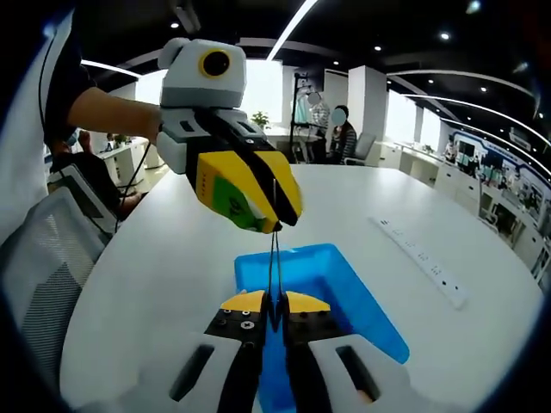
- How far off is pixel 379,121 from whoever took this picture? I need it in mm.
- Approx. 3415 mm
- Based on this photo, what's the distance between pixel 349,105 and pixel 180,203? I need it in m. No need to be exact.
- Approx. 4.56 m
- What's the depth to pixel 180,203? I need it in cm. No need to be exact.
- Approx. 41 cm
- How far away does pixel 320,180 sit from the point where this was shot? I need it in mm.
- Approx. 588 mm
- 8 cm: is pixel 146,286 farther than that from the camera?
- Yep
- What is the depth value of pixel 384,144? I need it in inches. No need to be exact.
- Approx. 107 in
